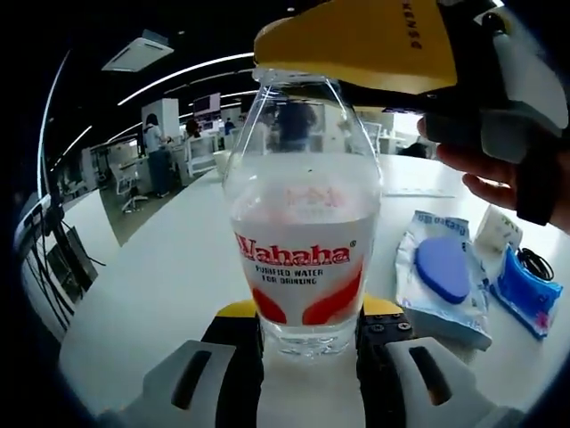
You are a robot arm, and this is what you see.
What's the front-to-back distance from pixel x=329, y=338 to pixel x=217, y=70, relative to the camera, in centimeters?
326.6 centimeters.
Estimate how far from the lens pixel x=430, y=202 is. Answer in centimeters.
Its depth is about 35.0 centimeters.
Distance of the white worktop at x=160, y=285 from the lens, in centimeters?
I'd say 16.0 centimeters.
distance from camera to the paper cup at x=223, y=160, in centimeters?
Its depth is about 46.1 centimeters.
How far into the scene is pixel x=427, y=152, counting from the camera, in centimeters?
Close to 203.1 centimeters.
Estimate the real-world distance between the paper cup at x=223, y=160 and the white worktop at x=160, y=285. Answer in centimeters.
My estimate is 38.5 centimeters.
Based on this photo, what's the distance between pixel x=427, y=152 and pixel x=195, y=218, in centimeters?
Around 270.0 centimeters, point to point.
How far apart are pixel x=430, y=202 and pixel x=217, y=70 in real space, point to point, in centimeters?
That's roughly 544.7 centimeters.
